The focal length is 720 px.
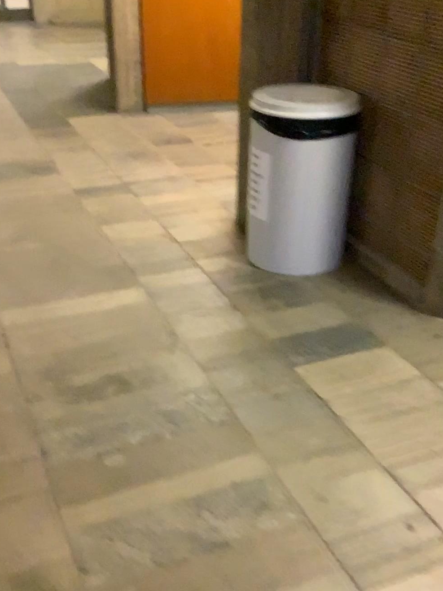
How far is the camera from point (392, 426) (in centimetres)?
225

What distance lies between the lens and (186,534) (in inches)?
72.5

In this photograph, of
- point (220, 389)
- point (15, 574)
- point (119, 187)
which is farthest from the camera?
point (119, 187)

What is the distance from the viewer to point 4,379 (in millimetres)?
2473

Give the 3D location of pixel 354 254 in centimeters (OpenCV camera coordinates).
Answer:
(61, -19, 330)

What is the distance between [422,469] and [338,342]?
0.73 meters

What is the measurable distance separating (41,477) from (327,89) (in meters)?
2.08

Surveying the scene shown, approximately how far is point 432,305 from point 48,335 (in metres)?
1.50

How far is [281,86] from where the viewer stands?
3323mm

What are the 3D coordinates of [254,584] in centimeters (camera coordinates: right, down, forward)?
(8, 69, 170)

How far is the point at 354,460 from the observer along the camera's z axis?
2.10m

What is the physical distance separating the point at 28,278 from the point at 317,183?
1.31 metres

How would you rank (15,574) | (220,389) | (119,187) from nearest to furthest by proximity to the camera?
1. (15,574)
2. (220,389)
3. (119,187)

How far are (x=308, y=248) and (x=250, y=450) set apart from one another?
1.18 m

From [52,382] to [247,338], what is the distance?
0.74 meters

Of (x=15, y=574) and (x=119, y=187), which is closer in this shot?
(x=15, y=574)

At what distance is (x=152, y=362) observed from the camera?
2.57m

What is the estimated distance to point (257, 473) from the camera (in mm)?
2050

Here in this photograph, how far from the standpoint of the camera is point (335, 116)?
9.41 ft

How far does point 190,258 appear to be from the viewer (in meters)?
3.36

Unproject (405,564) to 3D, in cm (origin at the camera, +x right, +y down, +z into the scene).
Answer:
(45, 66, 176)

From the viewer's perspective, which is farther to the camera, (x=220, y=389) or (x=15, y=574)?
(x=220, y=389)
